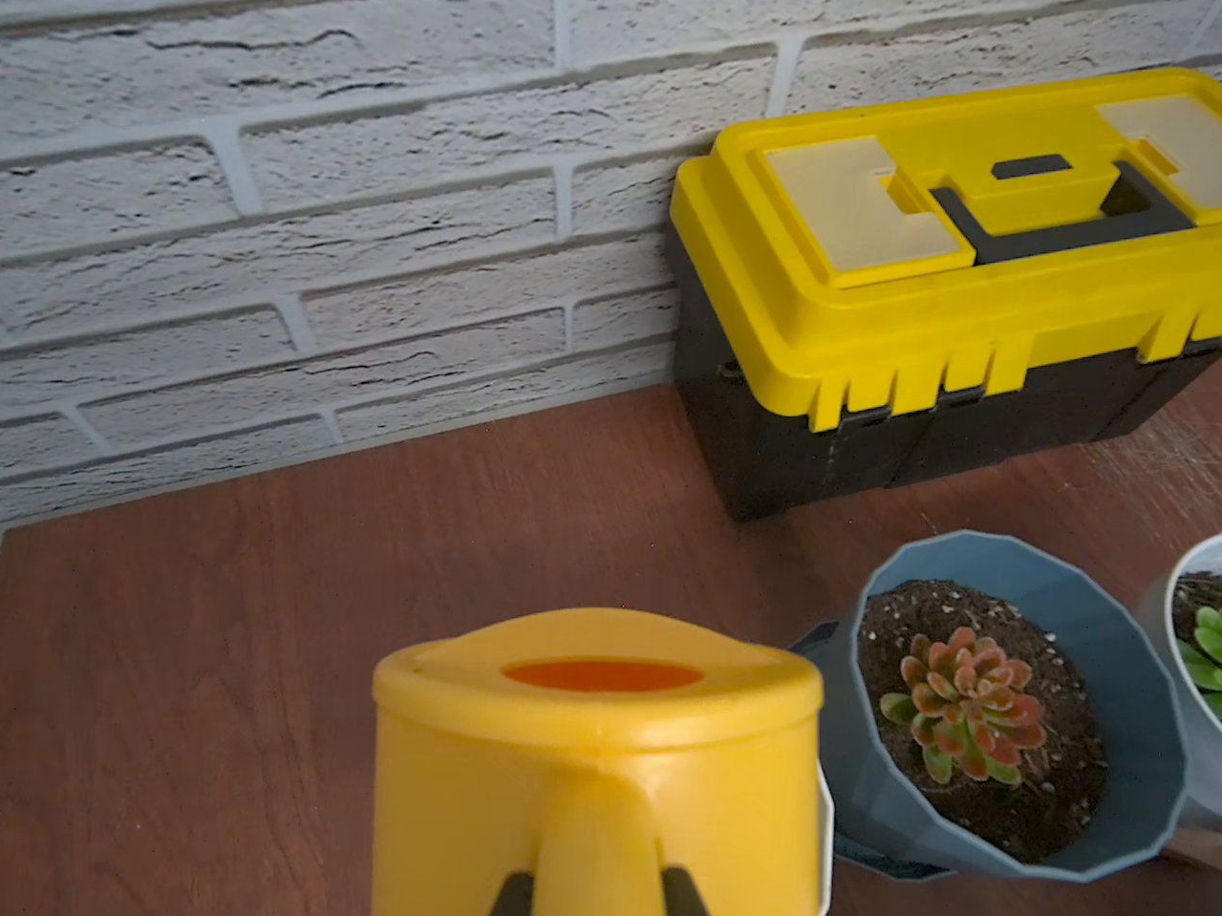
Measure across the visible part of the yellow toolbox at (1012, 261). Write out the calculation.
Actual span ≈ 22.2 cm
Opposite edges: (976, 94), (1053, 445)
Span in the image = sqrt((1053 - 976)^2 + (445 - 94)^2) = 359 px
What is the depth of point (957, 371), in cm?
33.5
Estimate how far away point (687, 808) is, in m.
0.083
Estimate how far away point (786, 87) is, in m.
0.387
